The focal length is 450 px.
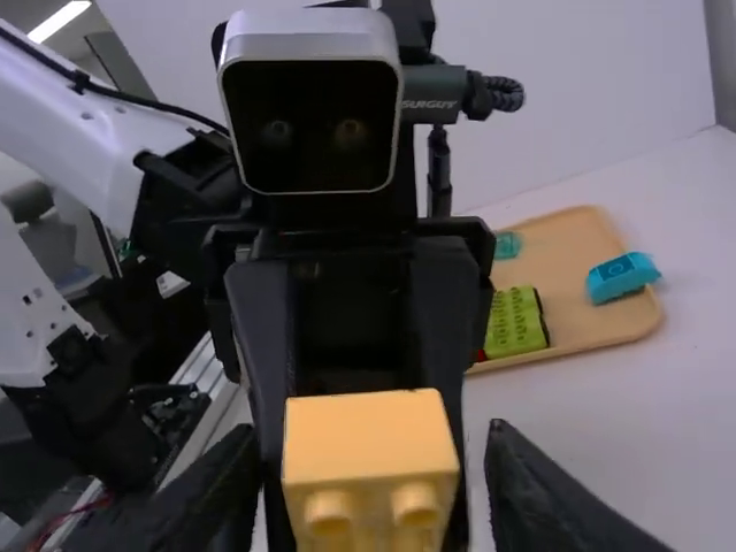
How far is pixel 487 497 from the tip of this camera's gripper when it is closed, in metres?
0.27

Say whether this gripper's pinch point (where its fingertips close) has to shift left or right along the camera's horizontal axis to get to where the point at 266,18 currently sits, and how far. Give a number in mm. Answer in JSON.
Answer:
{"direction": "left", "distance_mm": 24}

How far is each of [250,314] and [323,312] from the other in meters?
0.03

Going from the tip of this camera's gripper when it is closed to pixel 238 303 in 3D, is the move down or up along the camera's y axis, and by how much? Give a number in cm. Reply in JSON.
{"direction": "up", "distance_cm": 2.9}

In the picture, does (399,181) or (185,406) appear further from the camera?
(185,406)

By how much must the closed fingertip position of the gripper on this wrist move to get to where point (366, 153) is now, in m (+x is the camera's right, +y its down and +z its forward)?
(-0.002, -0.069, 0.026)

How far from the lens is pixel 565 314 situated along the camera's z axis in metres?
0.44

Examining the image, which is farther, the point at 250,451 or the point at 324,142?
the point at 324,142

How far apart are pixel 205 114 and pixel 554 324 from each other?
24.17 inches

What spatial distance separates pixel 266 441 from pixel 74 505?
50.5 centimetres

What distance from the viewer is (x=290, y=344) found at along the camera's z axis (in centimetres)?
11.6

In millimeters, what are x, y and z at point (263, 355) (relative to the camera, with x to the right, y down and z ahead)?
(-26, 19, 113)

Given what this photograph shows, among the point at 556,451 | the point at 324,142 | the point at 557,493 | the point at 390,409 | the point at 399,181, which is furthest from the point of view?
the point at 556,451

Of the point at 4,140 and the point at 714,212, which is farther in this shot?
the point at 714,212

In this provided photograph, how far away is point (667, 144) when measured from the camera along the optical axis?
25.92 inches

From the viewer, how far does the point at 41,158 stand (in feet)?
0.79

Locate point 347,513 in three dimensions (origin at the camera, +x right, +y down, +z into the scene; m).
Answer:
(-0.004, 0.040, 0.077)

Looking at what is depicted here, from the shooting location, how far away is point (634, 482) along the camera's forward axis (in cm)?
28.7

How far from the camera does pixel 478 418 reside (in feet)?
1.27

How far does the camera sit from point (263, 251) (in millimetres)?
139

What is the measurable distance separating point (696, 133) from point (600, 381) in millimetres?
495

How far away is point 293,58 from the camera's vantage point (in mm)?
97

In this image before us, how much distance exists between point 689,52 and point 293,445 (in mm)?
758

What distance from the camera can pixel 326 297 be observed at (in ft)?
0.48

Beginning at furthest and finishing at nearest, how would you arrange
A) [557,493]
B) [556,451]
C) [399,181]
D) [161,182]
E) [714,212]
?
[714,212] → [556,451] → [161,182] → [399,181] → [557,493]

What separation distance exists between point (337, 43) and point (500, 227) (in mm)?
599

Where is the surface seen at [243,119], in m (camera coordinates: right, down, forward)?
(-0.031, -0.040, 0.110)
